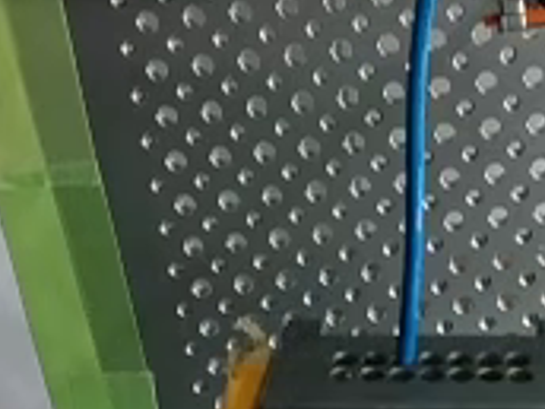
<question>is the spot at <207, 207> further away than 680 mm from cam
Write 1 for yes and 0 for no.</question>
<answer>0</answer>
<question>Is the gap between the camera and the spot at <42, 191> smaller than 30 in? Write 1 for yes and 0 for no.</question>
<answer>1</answer>
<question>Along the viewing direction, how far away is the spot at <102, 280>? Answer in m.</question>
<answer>~0.458 m</answer>
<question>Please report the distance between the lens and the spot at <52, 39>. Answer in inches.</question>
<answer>~17.0 in</answer>
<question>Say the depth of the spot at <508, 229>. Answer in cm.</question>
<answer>~41.5 cm</answer>
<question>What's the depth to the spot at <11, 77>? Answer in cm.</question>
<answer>~44.0 cm</answer>
